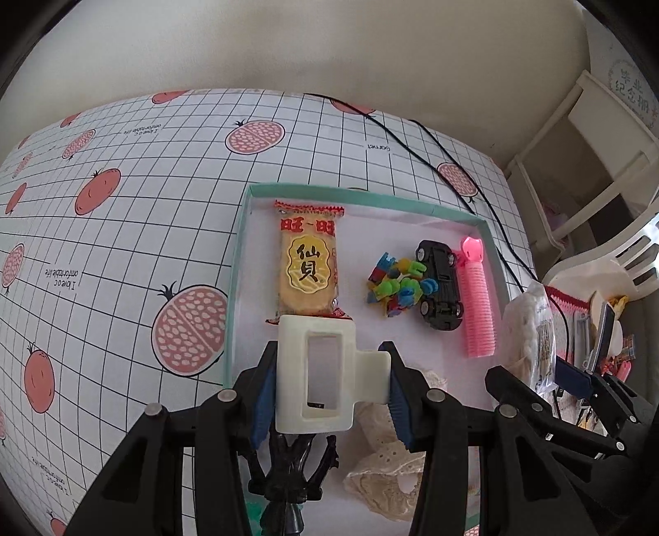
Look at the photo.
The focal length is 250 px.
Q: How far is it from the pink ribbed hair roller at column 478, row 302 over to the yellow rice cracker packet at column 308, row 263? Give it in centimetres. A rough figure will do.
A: 14 cm
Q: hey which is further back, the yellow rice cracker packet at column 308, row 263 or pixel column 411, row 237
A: pixel column 411, row 237
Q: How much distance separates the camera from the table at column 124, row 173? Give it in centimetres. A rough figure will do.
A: 20 cm
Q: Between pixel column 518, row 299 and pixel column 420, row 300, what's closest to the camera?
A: pixel column 518, row 299
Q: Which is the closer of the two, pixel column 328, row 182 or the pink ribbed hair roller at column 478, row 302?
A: the pink ribbed hair roller at column 478, row 302
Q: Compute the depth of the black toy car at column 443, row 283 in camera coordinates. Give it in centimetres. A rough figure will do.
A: 18 cm
